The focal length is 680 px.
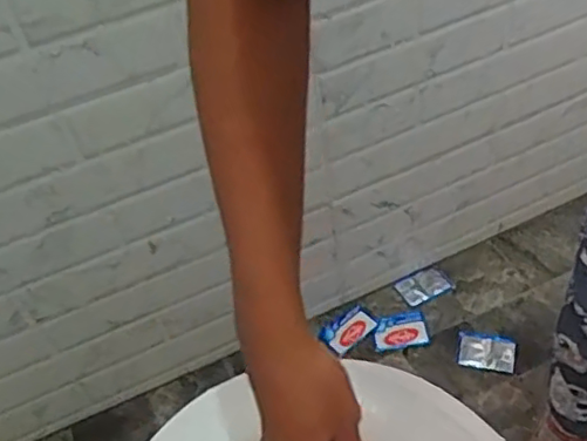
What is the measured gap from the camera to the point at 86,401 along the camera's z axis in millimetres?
1048

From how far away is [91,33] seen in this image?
703 millimetres

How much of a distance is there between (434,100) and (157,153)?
0.400 metres

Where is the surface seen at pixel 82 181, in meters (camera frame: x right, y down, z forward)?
(-0.246, -0.046, 0.805)

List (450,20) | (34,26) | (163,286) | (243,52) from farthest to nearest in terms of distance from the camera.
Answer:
(163,286) → (450,20) → (34,26) → (243,52)

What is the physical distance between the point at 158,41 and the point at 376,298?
0.617 metres

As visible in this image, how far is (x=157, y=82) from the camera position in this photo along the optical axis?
75.8 centimetres

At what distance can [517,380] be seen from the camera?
1.052 meters

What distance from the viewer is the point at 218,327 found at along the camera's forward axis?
41.93 inches

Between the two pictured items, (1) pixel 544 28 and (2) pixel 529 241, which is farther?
(2) pixel 529 241

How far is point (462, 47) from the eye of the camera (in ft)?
3.026

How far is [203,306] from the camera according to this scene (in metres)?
1.023

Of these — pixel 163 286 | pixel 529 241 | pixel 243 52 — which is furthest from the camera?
pixel 529 241

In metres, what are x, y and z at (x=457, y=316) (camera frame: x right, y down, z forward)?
(0.278, 0.162, 1.142)

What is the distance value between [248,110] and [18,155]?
46.8cm

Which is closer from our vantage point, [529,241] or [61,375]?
[61,375]

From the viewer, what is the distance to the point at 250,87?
1.216 ft

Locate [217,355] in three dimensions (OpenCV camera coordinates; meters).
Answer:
(-0.125, 0.223, 1.125)

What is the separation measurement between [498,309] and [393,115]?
409 millimetres

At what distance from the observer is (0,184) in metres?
0.762

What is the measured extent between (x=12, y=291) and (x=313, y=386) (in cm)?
60.8

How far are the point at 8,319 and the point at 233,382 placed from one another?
15.57 inches

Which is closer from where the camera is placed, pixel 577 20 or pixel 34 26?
pixel 34 26
